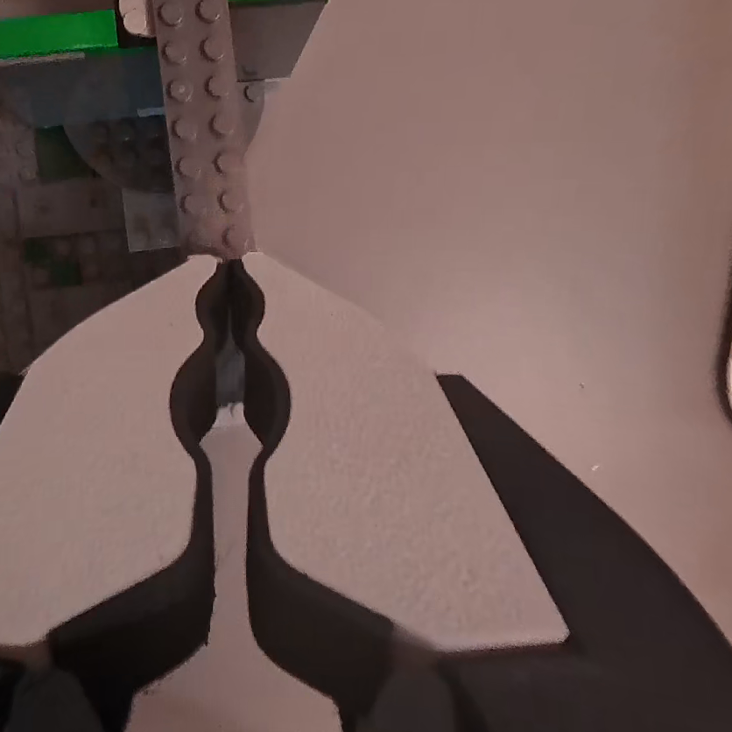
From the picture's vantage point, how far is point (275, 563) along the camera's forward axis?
7.2 centimetres

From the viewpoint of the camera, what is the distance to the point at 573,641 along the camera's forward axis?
0.071 m

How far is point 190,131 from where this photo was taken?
0.136 m

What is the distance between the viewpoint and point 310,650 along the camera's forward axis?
7.4 cm

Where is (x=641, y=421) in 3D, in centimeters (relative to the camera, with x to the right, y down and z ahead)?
(8.9, 1.7, 26.6)

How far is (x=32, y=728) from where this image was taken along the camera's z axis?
0.181 ft

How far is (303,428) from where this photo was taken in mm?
88

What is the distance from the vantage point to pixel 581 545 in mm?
80

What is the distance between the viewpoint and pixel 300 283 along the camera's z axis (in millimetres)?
115

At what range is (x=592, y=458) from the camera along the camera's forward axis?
26.3cm
